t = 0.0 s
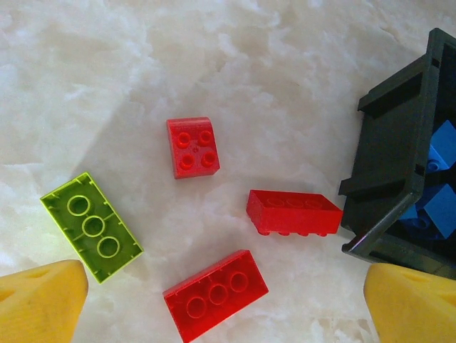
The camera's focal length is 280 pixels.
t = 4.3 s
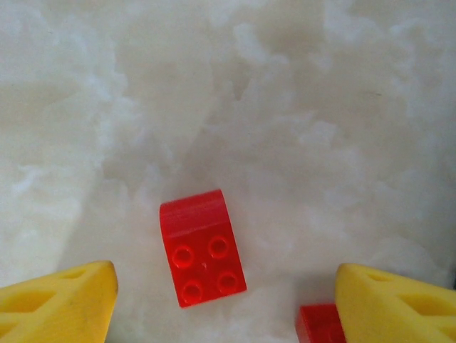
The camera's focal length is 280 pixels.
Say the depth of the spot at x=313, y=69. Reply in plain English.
Looks like 15.1 centimeters.

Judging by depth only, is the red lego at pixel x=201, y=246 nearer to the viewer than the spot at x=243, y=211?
yep

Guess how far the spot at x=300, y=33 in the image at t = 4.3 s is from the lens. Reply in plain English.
Looks like 15.1 centimeters.

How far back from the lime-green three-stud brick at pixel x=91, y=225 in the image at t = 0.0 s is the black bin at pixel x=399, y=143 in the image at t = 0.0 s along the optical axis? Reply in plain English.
About 3.5 centimeters.

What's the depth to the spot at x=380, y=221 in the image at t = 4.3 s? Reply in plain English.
Looks like 15.0 centimeters.

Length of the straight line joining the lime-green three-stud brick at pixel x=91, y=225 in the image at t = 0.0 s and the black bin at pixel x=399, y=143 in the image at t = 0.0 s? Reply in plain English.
That's roughly 22.8 centimeters.

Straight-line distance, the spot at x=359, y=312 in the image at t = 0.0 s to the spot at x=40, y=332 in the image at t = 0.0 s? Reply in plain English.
~23.6 centimeters

